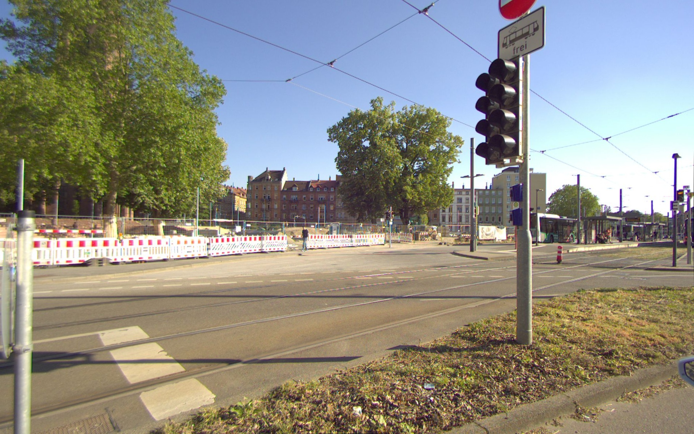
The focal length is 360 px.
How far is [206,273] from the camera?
440 inches

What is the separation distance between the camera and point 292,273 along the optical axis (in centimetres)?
1107

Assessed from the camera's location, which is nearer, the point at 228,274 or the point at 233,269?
the point at 228,274

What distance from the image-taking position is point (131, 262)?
1475cm

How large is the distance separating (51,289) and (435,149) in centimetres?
5478

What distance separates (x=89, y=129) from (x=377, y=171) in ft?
110

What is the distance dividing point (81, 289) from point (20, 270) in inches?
205

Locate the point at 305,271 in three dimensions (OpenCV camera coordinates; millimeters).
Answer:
(-1477, 1656, 11949)

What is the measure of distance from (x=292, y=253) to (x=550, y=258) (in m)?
14.0

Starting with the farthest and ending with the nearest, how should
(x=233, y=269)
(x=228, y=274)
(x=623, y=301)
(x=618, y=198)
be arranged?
1. (x=618, y=198)
2. (x=233, y=269)
3. (x=228, y=274)
4. (x=623, y=301)

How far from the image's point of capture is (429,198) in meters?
54.3

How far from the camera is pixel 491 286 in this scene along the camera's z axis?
9.00 meters

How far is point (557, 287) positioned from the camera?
8.91 meters

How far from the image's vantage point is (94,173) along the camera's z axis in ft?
78.4

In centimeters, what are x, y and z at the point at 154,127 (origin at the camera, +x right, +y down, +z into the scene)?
(-1622, -737, 2950)

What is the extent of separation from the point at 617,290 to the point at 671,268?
9020mm

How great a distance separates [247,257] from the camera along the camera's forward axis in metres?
18.5

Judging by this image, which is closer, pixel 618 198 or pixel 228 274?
pixel 228 274

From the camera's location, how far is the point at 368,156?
51139 mm

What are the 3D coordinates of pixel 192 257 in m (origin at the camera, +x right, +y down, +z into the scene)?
(-7.64, 1.78, 17.31)

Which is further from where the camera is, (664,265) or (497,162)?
(664,265)

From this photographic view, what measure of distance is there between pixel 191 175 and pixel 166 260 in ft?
58.7

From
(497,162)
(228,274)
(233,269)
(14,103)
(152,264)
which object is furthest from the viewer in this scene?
(14,103)
